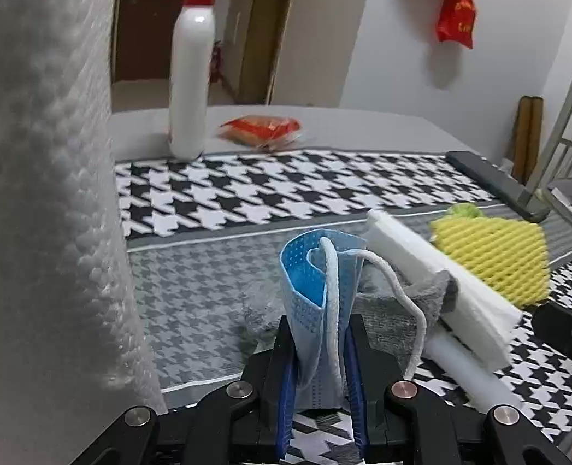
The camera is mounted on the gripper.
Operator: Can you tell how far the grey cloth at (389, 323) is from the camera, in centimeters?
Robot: 12.2 cm
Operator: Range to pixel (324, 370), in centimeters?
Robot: 9.7 cm
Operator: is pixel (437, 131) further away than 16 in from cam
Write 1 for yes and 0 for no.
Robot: 1
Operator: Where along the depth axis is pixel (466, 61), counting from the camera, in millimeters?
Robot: 1381 mm
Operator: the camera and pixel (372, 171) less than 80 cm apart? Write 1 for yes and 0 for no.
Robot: 1
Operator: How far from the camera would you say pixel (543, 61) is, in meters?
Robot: 1.526 m
